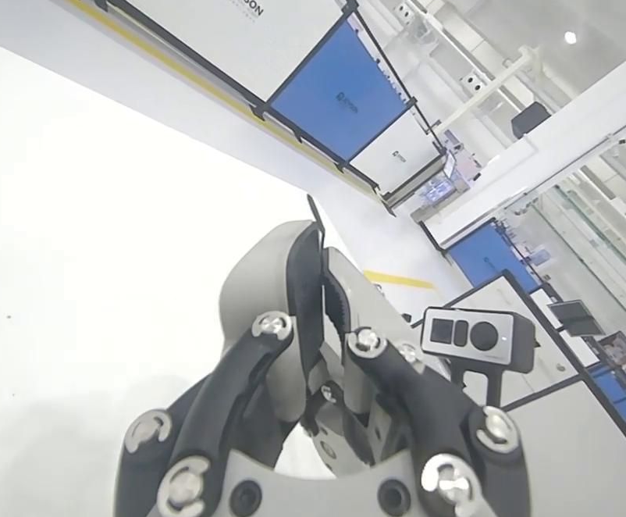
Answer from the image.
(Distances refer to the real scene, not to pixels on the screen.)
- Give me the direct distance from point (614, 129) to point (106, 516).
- Around 3.20m.
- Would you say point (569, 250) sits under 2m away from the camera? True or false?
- False.
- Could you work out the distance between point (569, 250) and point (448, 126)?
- Around 2.03m.
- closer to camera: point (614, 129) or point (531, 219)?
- Point (614, 129).
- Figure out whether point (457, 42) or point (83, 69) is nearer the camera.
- Point (83, 69).
